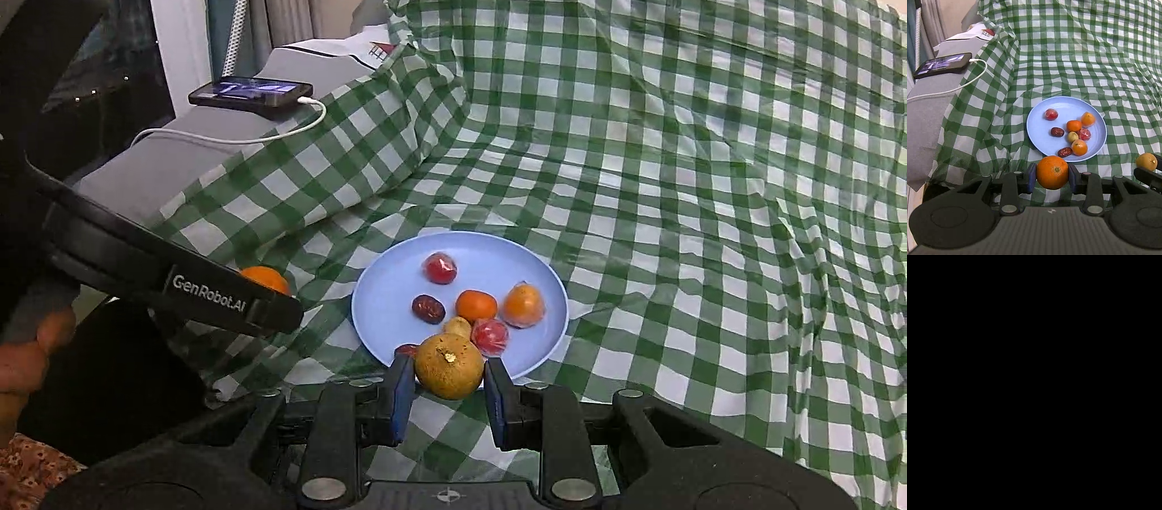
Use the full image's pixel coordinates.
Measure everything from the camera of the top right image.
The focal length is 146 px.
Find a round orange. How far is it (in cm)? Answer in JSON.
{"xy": [1052, 172], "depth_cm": 12.5}
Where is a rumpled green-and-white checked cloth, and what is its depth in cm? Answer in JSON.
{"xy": [1116, 69], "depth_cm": 57.1}
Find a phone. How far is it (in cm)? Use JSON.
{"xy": [942, 64], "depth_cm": 24.9}
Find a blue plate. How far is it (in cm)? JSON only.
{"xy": [1037, 117], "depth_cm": 37.7}
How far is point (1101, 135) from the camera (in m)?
0.355
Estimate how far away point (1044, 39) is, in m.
0.555
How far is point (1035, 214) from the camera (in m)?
0.056
